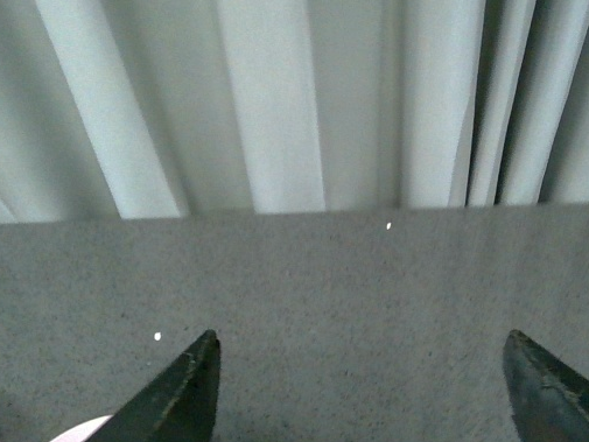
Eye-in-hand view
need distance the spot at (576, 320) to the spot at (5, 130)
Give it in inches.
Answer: 24.0 in
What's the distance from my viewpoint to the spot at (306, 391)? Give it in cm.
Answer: 35.6 cm
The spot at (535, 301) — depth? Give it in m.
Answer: 0.412 m
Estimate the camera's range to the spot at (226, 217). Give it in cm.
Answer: 57.4 cm
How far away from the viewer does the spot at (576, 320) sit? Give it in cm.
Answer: 38.9 cm
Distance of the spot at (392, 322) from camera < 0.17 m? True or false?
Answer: false
